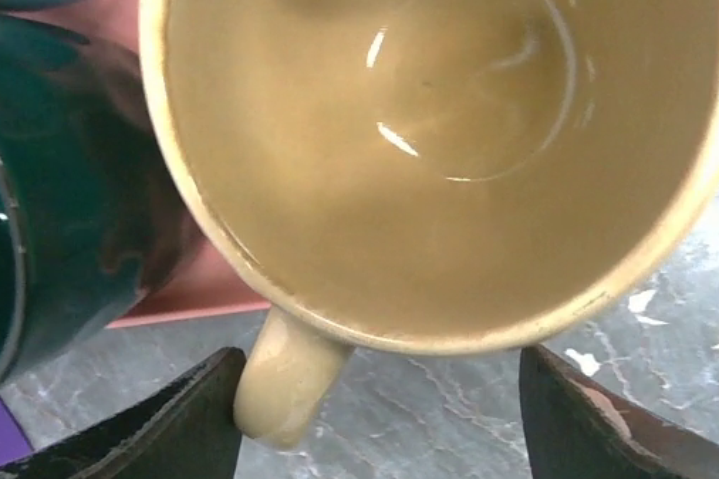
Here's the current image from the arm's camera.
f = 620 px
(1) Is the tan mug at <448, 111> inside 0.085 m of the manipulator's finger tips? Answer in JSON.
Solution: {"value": true}
